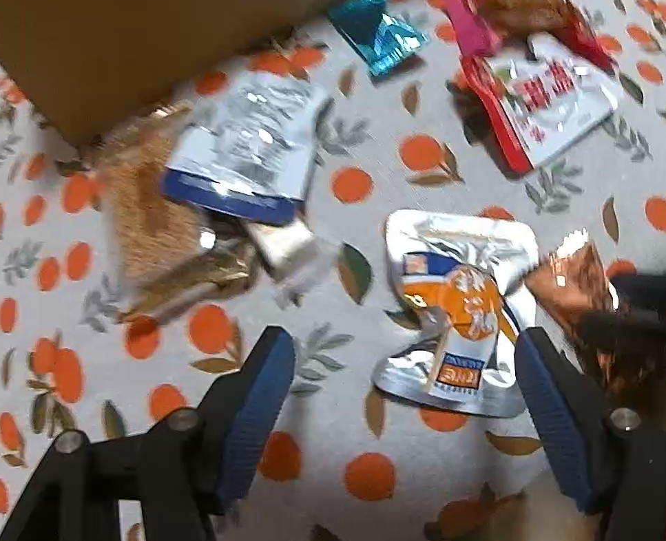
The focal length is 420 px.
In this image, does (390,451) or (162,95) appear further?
(162,95)

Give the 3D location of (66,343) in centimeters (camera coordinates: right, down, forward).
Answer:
(-14.1, 4.1, 18.8)

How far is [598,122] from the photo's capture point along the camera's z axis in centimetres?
19.1

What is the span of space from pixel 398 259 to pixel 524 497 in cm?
13.2

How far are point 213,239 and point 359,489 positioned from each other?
11.8 cm

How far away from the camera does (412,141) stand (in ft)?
0.654

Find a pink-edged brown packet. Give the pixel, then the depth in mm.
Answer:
(521, 6), 188 mm

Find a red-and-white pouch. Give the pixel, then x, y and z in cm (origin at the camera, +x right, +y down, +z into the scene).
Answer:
[549, 99], at (11.1, -8.9, 18.7)

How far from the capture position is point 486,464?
0.150 metres

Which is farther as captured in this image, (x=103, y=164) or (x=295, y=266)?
(x=103, y=164)

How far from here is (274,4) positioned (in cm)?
21.1

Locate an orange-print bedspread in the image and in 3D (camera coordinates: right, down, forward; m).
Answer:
(411, 175), at (0.037, -0.044, 0.193)

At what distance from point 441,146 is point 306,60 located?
98 mm

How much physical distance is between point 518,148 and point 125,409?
22.4cm

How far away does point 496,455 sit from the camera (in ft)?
0.492

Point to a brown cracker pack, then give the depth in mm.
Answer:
(149, 202), 183 mm

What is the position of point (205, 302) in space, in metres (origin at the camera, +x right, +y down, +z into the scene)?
(-0.058, 0.015, 0.186)

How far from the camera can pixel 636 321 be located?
0.124 meters

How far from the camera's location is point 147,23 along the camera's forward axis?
17.9 centimetres

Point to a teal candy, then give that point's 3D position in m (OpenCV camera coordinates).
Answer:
[377,34], at (0.021, -0.130, 0.207)

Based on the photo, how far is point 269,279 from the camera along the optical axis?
0.609ft

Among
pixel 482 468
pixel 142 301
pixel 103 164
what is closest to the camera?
pixel 482 468

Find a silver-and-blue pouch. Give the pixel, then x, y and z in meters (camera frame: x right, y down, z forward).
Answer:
(252, 140), at (-0.038, -0.058, 0.185)
